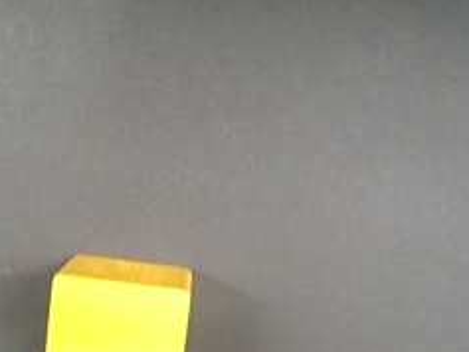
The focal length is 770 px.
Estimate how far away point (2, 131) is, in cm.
31.0
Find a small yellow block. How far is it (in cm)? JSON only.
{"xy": [117, 309], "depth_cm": 26.6}
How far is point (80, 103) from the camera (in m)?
0.308
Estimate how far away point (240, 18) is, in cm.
30.4
